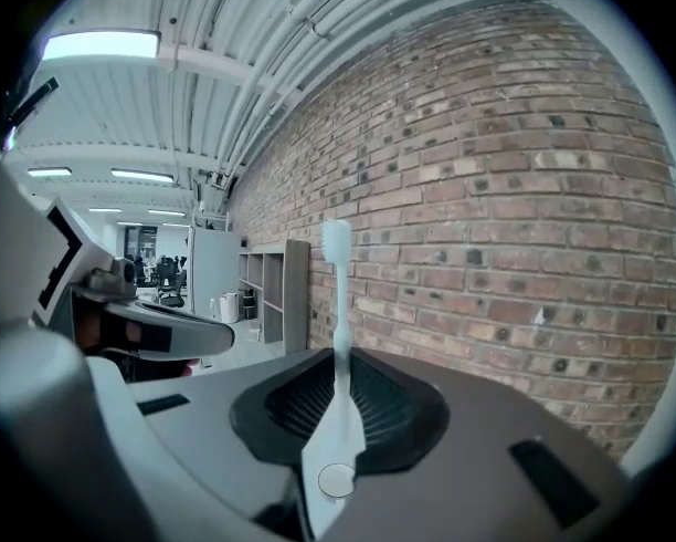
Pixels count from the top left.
Point to a white toothbrush, then give the depth in millimetres. It may not be in the frame, in which case answer N/A. Answer: (342, 324), 100 millimeters
